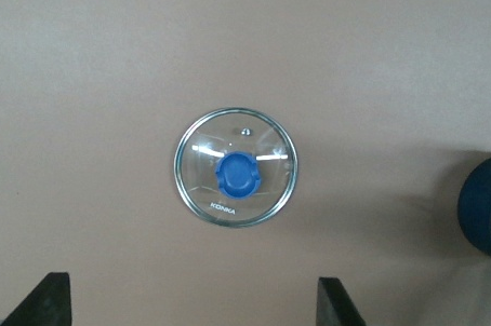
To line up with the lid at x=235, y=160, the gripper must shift right.
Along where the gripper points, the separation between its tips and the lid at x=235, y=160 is 376 mm.
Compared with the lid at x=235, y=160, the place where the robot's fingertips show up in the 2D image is lower.
